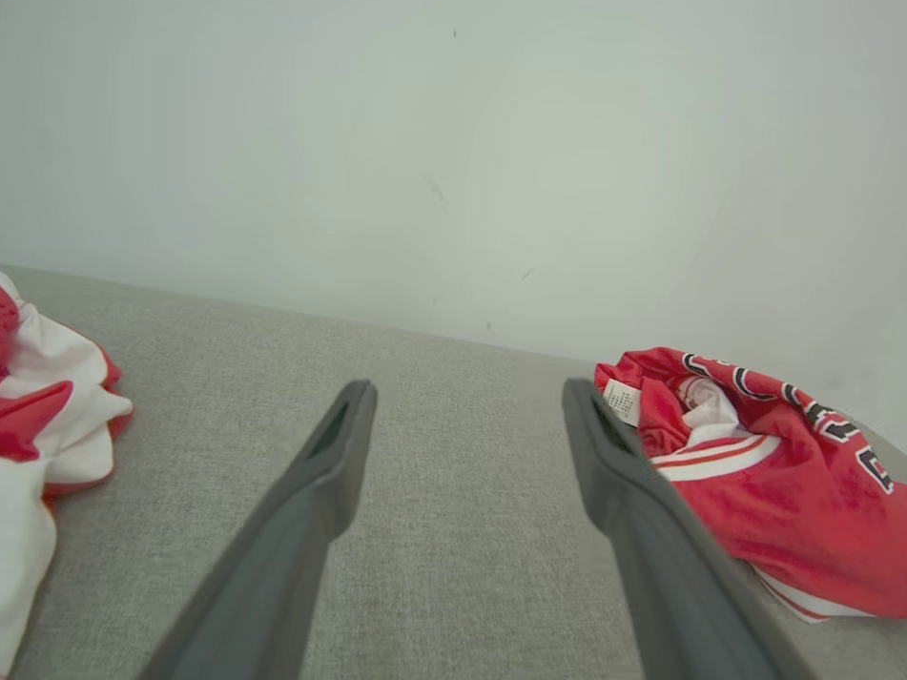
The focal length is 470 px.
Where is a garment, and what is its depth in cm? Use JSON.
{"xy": [861, 545], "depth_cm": 21.0}
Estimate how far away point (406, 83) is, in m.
0.438
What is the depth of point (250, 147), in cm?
42.6
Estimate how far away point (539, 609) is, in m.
0.186
